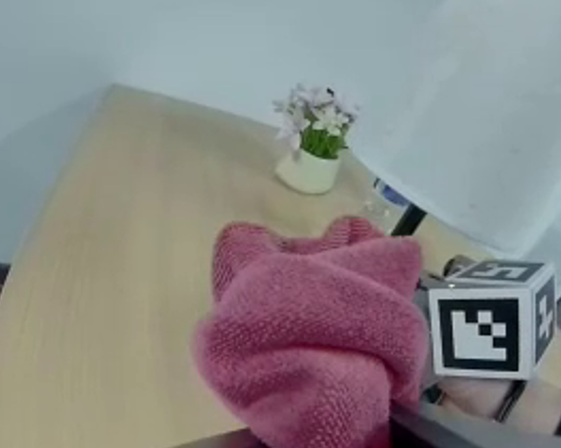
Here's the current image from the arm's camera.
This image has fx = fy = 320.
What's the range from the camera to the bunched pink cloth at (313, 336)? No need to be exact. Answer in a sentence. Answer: The bunched pink cloth at (313, 336) lies at roughly 8 cm from the camera.
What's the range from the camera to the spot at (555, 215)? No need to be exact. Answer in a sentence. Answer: The spot at (555, 215) lies at roughly 130 cm from the camera.
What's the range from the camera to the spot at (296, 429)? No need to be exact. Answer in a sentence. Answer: The spot at (296, 429) lies at roughly 7 cm from the camera.
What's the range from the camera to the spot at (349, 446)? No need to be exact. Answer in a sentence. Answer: The spot at (349, 446) lies at roughly 7 cm from the camera.
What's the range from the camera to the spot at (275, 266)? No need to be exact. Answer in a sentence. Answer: The spot at (275, 266) lies at roughly 9 cm from the camera.
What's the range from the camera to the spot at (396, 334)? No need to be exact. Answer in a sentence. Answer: The spot at (396, 334) lies at roughly 8 cm from the camera.
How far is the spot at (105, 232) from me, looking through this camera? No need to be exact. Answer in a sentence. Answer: In camera coordinates, the spot at (105, 232) has a depth of 36 cm.
